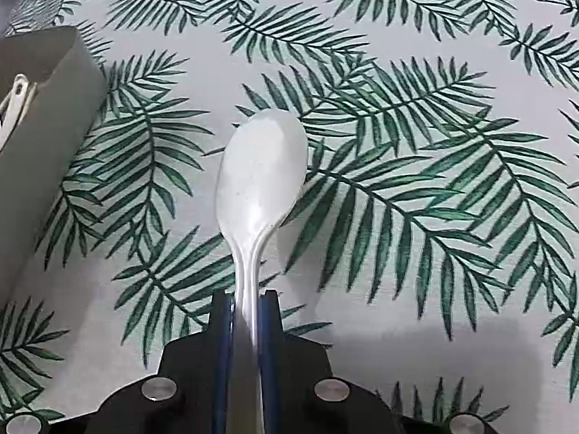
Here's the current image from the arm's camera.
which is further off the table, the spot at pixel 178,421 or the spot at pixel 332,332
The spot at pixel 178,421
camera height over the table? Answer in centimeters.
18.8 cm
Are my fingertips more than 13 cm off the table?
No
